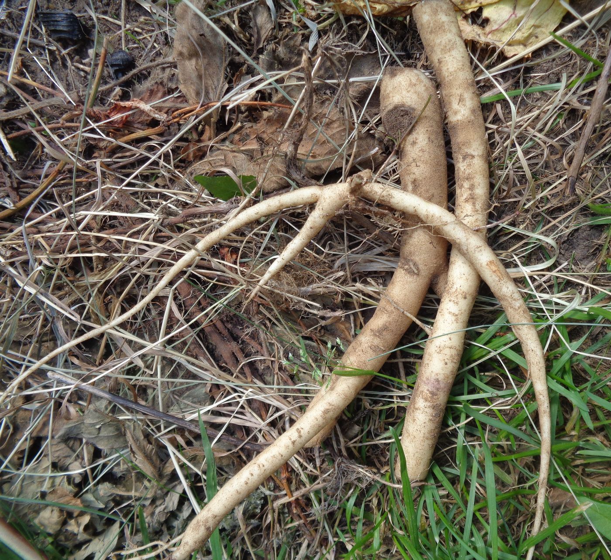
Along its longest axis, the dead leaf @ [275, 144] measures 0.09 m.
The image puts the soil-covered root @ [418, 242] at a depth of 0.20 m.
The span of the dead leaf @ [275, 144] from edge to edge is 0.04 m.
